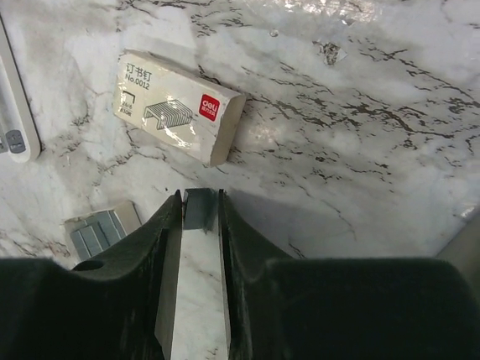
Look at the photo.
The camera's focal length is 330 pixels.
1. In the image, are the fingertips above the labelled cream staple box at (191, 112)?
No.
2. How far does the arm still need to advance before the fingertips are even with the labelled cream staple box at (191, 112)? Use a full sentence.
Along the tool axis, the labelled cream staple box at (191, 112) sits beyond the tool tip by 0.7 inches.
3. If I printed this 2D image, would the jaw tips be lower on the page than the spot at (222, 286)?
No.
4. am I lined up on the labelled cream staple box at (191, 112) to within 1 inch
no
